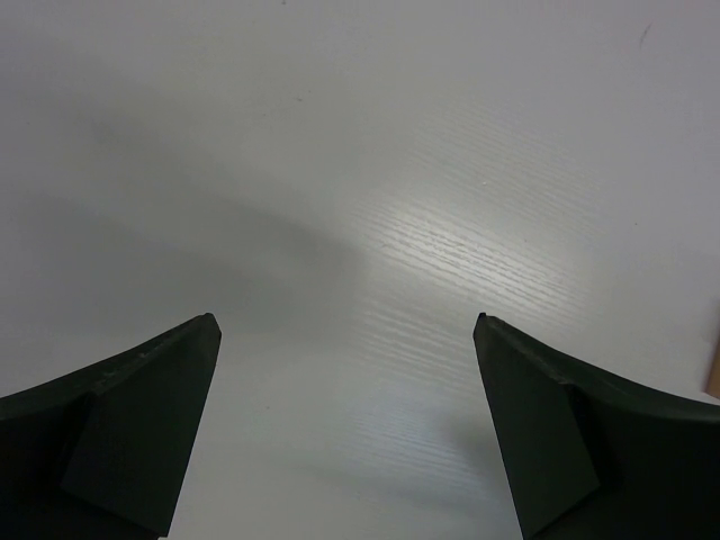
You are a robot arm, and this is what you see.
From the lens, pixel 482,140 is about 26 cm away.
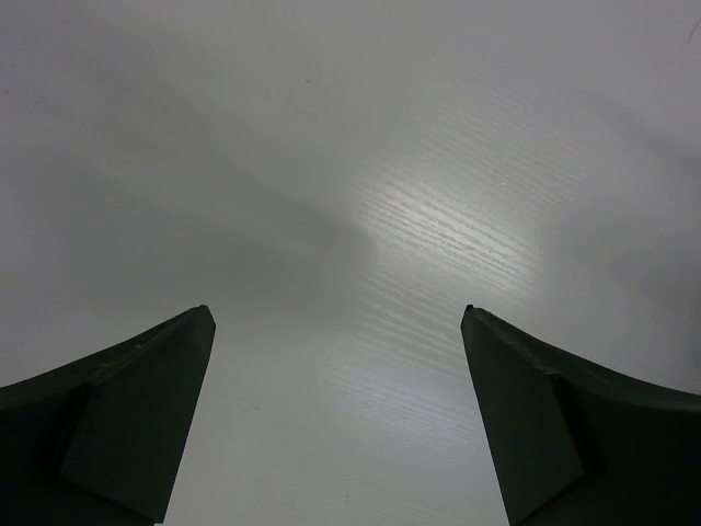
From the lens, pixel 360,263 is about 24 cm away.
